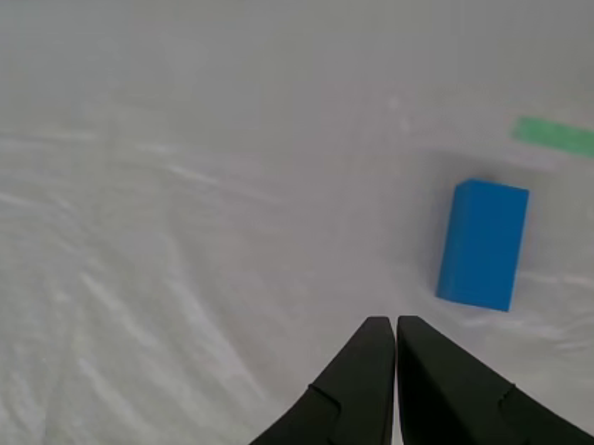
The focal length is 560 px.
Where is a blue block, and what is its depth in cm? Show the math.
Location: (485, 245)
Endpoints: (472, 304), (493, 182)
Size in the image = √((493 - 472)² + (304 - 182)²) = 124 px
Actual size ≈ 7.9 cm
Depth = focal length × actual size / size in the image = 560 × 7.9 / 124 = 35.7 cm
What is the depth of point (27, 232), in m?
0.380
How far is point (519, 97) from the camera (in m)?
0.394
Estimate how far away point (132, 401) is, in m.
0.377
